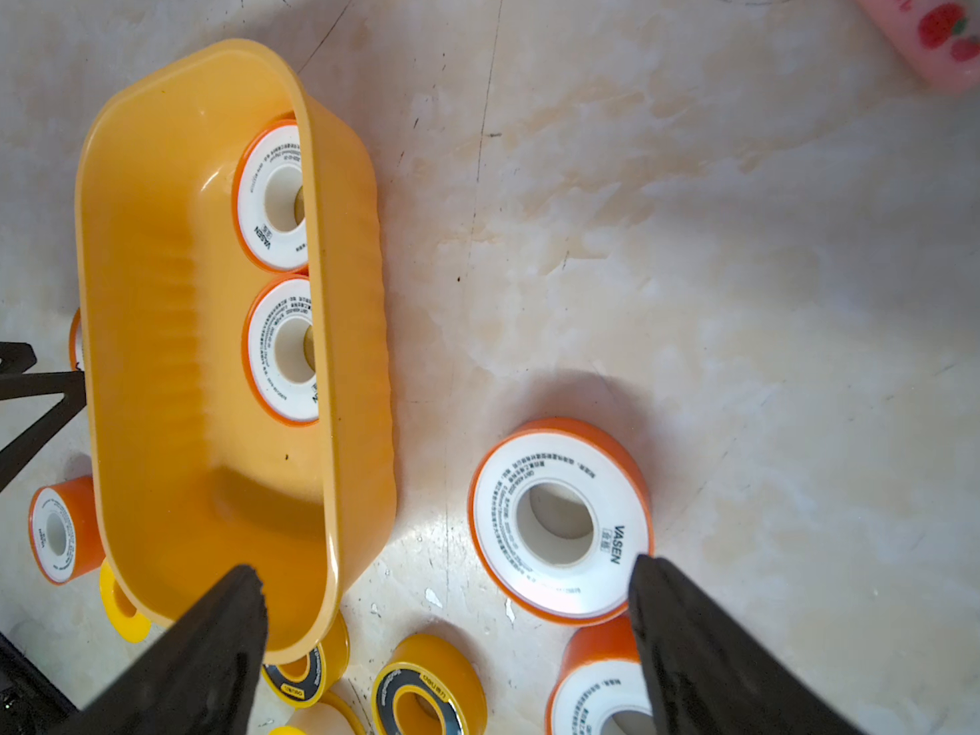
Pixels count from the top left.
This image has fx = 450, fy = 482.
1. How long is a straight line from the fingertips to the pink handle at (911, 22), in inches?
7.9 in
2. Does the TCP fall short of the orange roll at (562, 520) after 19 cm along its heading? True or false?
False
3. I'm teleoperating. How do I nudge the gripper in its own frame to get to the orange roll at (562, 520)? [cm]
4.8 cm right / 6.9 cm down / 8.0 cm forward
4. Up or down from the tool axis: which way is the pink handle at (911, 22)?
Up
